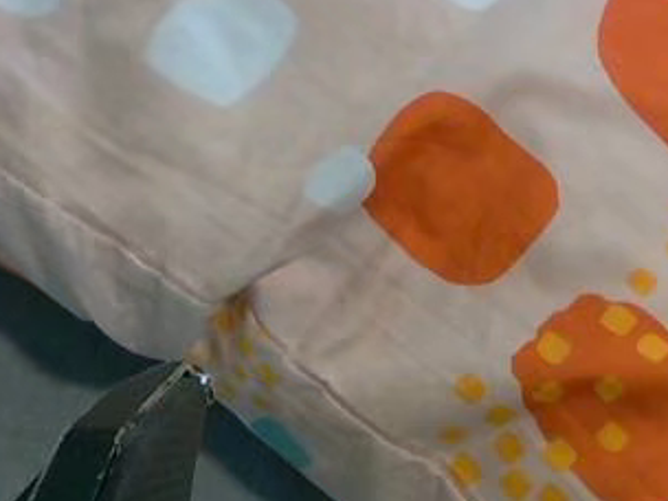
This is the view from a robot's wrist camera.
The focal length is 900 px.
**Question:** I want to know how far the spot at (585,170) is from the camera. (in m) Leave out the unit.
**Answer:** 0.286

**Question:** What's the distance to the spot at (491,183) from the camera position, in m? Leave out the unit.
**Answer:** 0.286

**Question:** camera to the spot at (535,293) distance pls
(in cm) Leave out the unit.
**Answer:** 28.1

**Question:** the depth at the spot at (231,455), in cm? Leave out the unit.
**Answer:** 37.5

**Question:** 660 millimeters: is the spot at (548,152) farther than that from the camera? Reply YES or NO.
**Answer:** NO

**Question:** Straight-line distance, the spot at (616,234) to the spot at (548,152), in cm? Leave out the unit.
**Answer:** 3.4

